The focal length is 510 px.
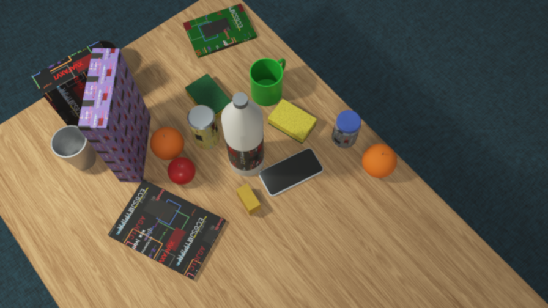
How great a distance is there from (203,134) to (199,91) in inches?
6.53

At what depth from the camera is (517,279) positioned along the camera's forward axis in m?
1.168

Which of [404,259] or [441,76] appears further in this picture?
[441,76]

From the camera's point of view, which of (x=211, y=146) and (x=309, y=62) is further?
(x=309, y=62)

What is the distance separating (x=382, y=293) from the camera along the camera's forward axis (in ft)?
3.785

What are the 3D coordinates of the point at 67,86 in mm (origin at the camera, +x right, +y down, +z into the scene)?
(-465, -152, 1144)

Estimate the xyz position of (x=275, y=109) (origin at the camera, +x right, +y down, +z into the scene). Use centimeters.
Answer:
(0.4, -11.5, 130.5)

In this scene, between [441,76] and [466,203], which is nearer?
[466,203]

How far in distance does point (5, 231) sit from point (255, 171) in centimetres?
113.2

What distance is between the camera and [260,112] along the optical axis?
1.064 meters

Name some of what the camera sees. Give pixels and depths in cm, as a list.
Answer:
- cup (72, 144): 125.2 cm
- box (115, 115): 103.1 cm
- book (167, 228): 119.5 cm
- sponge (292, 121): 129.1 cm

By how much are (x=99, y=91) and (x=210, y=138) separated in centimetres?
30.9

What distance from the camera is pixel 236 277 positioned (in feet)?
3.824

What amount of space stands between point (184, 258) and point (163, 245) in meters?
0.058

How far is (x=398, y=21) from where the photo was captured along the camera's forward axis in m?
2.235

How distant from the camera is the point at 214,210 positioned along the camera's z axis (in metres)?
1.229

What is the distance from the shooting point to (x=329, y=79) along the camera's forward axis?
6.939ft

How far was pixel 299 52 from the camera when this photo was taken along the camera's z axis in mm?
2166
